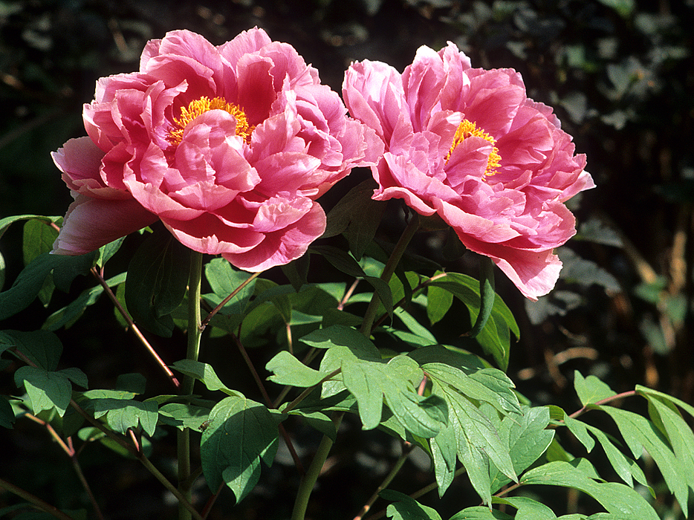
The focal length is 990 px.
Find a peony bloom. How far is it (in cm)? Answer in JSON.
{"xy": [212, 151], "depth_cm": 48.4}
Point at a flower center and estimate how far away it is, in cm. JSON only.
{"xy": [202, 110], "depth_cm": 52.0}
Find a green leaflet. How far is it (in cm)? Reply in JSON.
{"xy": [600, 493], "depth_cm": 55.4}
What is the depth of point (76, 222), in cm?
49.2
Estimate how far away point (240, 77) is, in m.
0.53
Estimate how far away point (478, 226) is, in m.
0.49
